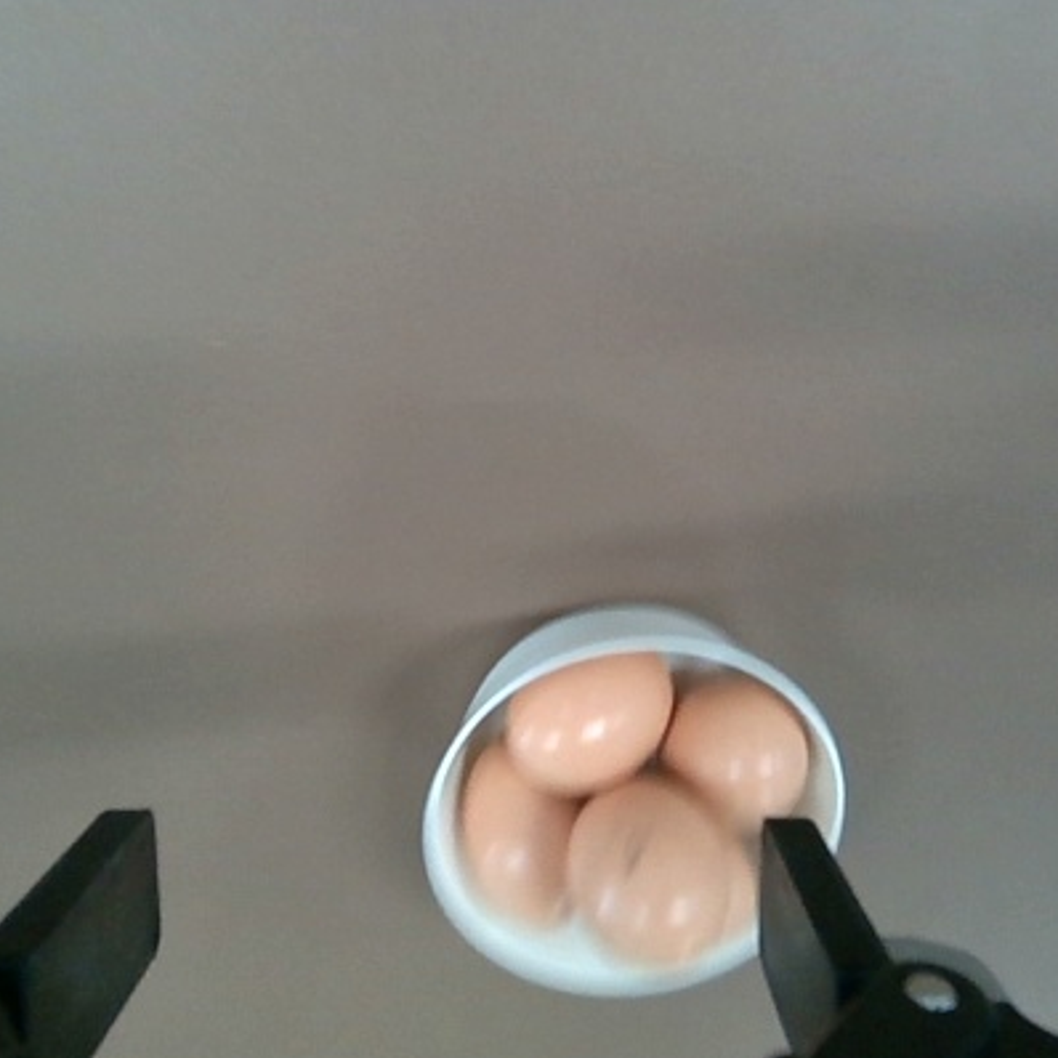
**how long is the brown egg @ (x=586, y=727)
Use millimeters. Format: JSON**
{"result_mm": 49}

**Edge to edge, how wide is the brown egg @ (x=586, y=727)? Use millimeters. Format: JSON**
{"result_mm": 34}

